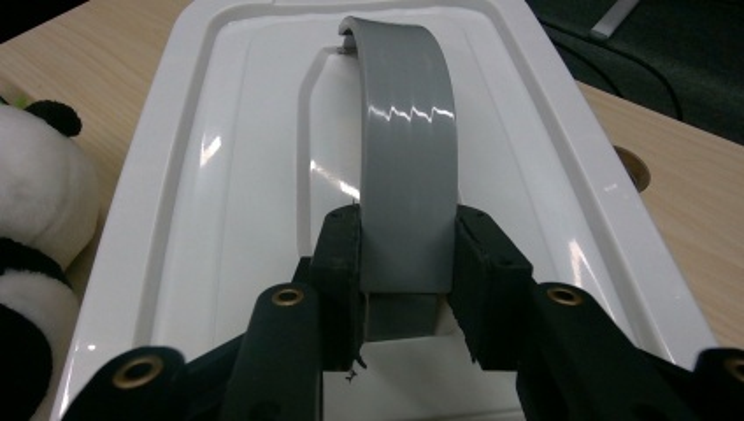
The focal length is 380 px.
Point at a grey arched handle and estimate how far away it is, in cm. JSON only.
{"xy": [409, 130], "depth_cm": 10.1}
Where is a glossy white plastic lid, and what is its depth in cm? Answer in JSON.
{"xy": [200, 271], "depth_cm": 14.8}
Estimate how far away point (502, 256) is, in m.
0.078
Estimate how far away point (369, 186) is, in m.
0.096
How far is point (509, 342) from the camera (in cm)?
7.8
